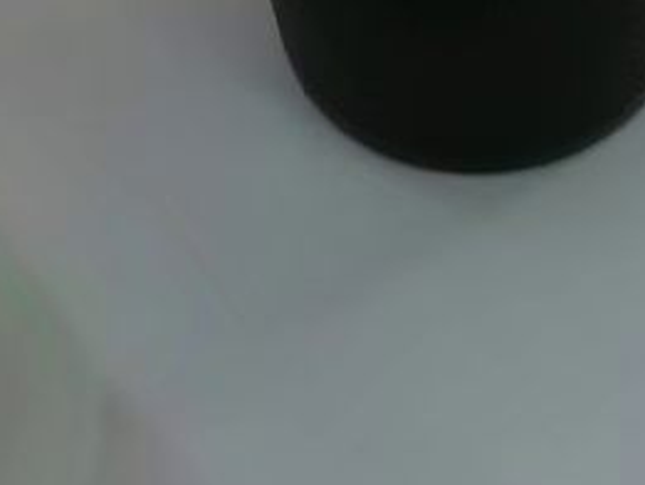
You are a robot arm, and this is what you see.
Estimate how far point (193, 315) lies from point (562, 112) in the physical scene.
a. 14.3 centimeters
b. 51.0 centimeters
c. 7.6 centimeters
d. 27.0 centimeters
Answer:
c
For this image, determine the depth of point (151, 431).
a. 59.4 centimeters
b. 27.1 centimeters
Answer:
b
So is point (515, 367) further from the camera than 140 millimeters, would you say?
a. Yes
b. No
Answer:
a
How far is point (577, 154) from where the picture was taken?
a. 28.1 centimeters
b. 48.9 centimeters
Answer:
a
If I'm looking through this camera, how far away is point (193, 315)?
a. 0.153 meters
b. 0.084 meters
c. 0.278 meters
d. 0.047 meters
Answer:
c
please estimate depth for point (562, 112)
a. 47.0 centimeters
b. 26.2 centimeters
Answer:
b
